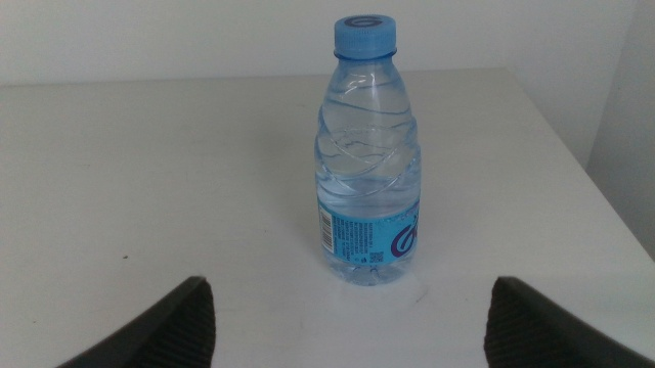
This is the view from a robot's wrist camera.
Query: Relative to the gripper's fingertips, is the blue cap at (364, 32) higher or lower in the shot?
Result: In the shot, the blue cap at (364, 32) appears higher than the gripper's fingertips.
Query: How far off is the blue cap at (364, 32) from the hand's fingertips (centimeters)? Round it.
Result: approx 15 centimeters
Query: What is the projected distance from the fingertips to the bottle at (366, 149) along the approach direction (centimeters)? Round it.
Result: 14 centimeters along the approach axis.
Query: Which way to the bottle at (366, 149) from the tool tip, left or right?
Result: Looks like right.
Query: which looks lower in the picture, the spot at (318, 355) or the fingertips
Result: In the picture, the spot at (318, 355) appears lower than the fingertips.
